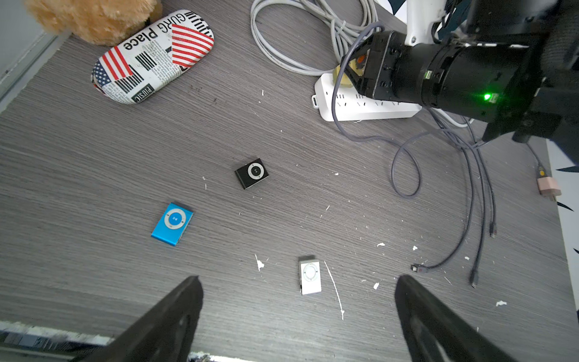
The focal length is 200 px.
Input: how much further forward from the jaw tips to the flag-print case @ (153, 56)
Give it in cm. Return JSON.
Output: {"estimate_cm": 22}
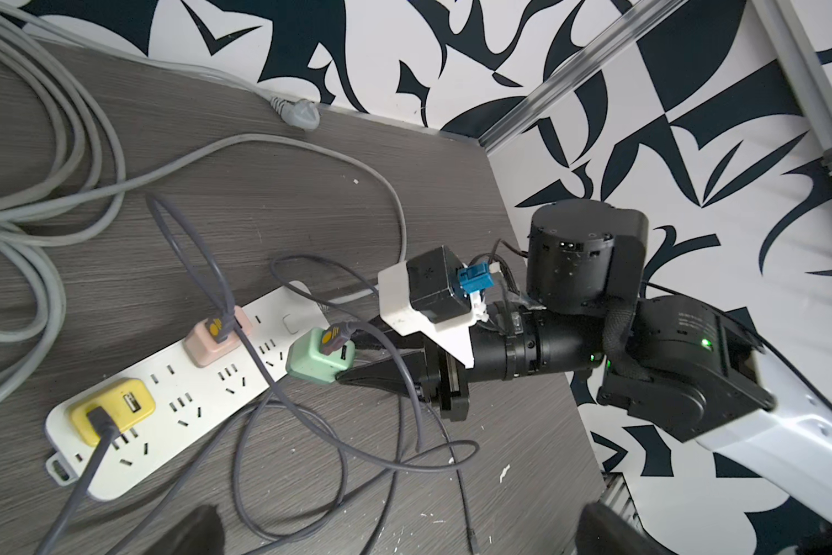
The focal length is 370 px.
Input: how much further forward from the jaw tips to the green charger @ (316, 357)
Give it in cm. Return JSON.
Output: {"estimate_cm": 18}
